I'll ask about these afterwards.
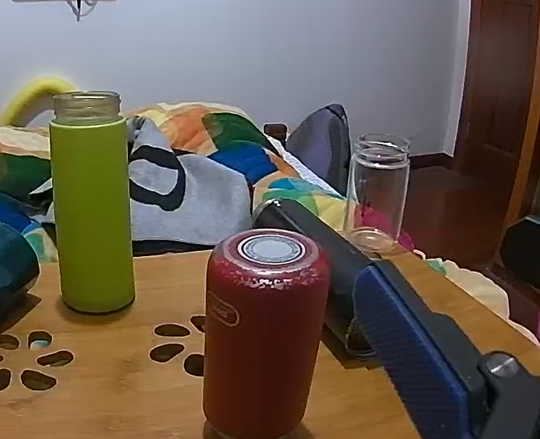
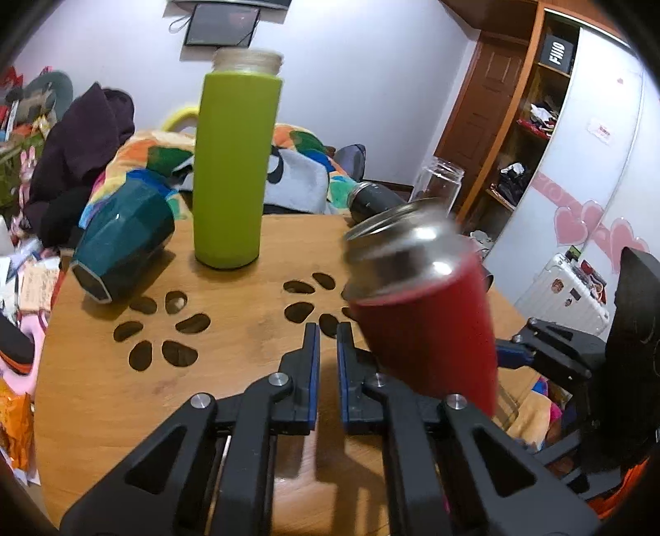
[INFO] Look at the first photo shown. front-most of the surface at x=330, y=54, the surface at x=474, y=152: The surface at x=330, y=54.
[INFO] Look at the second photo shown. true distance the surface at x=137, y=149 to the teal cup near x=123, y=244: 63cm.
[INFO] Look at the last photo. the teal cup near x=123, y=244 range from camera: 14cm.
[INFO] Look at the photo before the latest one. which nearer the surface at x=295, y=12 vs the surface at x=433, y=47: The surface at x=295, y=12.
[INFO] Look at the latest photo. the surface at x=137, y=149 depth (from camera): 51cm.
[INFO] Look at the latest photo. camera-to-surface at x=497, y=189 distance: 135cm.
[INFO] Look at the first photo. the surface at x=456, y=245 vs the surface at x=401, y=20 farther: The surface at x=401, y=20.
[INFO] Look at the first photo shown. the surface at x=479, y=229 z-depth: 205cm.
